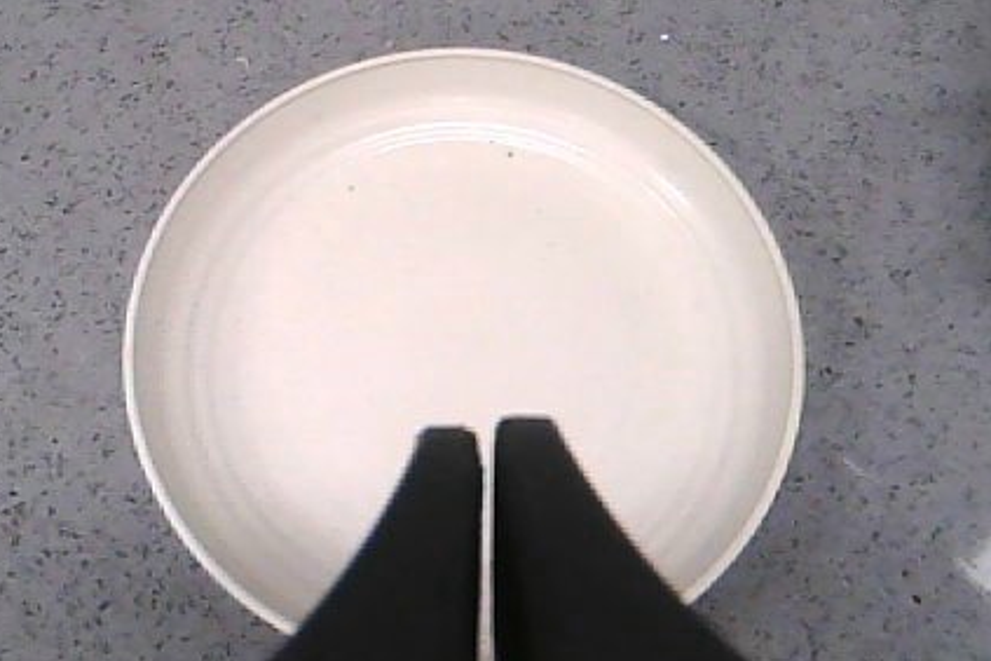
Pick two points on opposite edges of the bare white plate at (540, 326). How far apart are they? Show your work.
Physical size ≈ 19.3 cm
Edge pixels: (125, 358), (795, 307)
Size in pixels = √((795 - 125)² + (358 - 307)²) = 672 px
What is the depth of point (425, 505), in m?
0.10
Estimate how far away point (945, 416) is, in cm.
35.8
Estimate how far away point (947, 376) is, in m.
0.36
